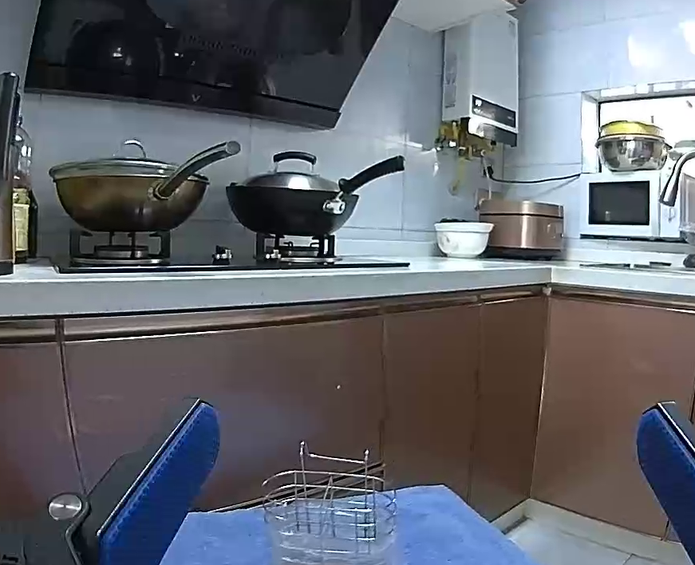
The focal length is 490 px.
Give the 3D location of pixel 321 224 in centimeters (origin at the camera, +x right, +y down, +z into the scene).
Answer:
(-5.7, -12.5, 107.1)

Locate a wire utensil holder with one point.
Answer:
(336, 527)

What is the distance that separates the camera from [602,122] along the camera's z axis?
5.498ft

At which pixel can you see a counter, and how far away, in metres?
[227, 288], 0.691 metres

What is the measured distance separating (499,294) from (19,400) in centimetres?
98.9

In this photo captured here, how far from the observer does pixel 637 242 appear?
1.498m

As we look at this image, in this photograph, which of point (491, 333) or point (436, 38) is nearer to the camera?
point (491, 333)

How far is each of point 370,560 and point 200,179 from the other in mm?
684

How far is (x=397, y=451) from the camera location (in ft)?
3.099

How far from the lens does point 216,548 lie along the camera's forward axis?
22.09 inches

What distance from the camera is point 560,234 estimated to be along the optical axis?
1639 mm

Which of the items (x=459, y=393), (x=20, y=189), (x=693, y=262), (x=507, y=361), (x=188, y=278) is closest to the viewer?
(x=188, y=278)

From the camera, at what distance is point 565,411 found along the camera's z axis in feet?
3.973

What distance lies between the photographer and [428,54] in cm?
165.1

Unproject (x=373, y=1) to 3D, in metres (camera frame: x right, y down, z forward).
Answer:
(0.042, -0.706, 1.102)

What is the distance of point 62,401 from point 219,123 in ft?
2.882

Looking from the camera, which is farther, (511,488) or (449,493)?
(511,488)

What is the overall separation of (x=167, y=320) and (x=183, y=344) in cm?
4.1

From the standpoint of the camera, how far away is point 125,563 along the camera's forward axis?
0.075 metres
